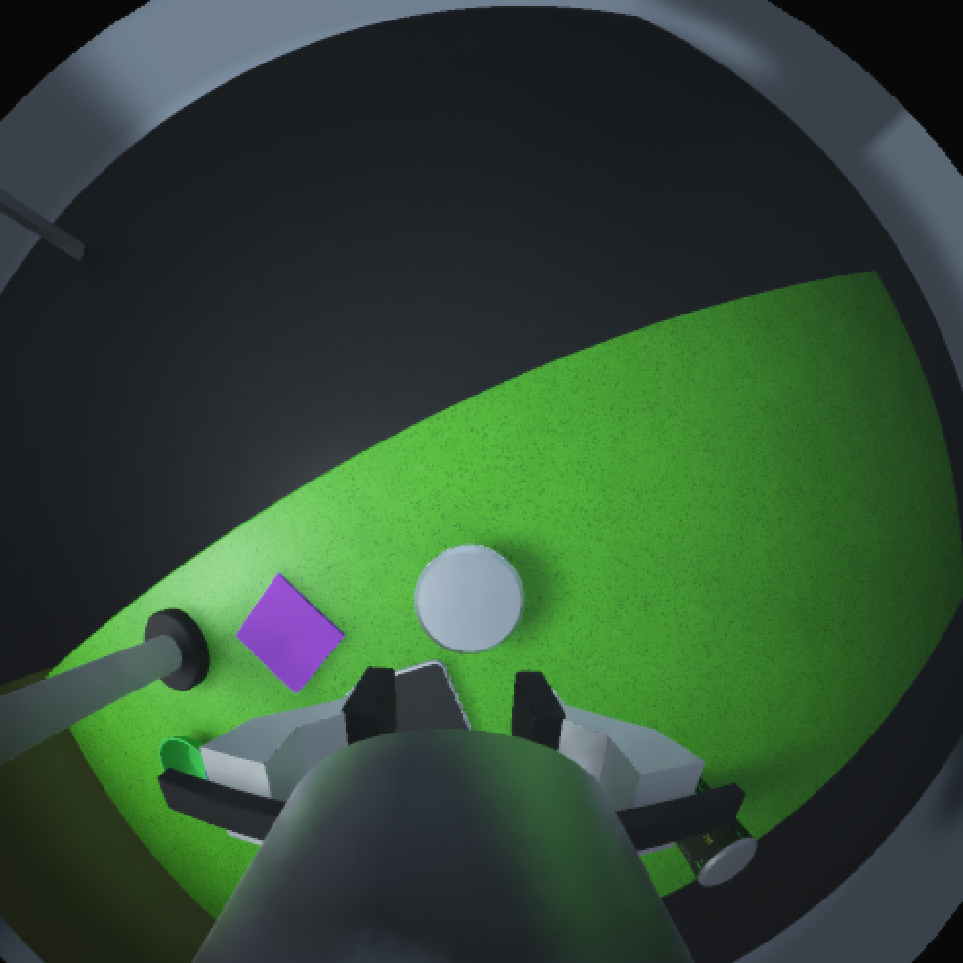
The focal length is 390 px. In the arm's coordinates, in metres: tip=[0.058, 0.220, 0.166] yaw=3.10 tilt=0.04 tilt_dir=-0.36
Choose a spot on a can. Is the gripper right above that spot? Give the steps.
Can: pixel (469, 600)
Where the gripper would land: (464, 604)
Error right in the picture ~ 0.004 m
Error up in the picture ~ 0.003 m
Picture right, in the arm's axes = (cos(yaw), sin(yaw)) = (cos(3.10), sin(3.10)) = (-0.999, 0.042)
Picture up, in the arm's axes = (-sin(yaw), cos(yaw)) = (-0.042, -0.999)
Move = error right * picture right + error up * picture up = 0.004 * (-0.999, 0.042) + 0.003 * (-0.042, -0.999) = (-0.004, -0.003) m
Goal = tip + move = (0.058, 0.220) + (-0.004, -0.003) = (0.054, 0.217) m
Length of the move = sqrt((-0.004)**2 + (-0.003)**2) = 0.005 m
Lined up (within 0.02 m)? 0.005 < 0.02, so yes
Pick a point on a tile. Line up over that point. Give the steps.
Tile: pixel (290, 633)
Where the gripper would land: (464, 604)
Error right in the picture ~ -0.158 m
Error up in the picture ~ -0.043 m
Picture right, in the arm's axes = (cos(yaw), sin(yaw)) = (cos(3.10), sin(3.10)) = (-0.999, 0.042)
Picture up, in the arm's axes = (-sin(yaw), cos(yaw)) = (-0.042, -0.999)
Move = error right * picture right + error up * picture up = -0.158 * (-0.999, 0.042) + (-0.043) * (-0.042, -0.999) = (0.160, 0.036) m
Goal = tip + move = (0.058, 0.220) + (0.160, 0.036) = (0.218, 0.256) m
Length of the move = sqrt(0.160**2 + 0.036**2) = 0.164 m
Lined up to begin with (within 0.02 m)? 0.164 >= 0.02, so no
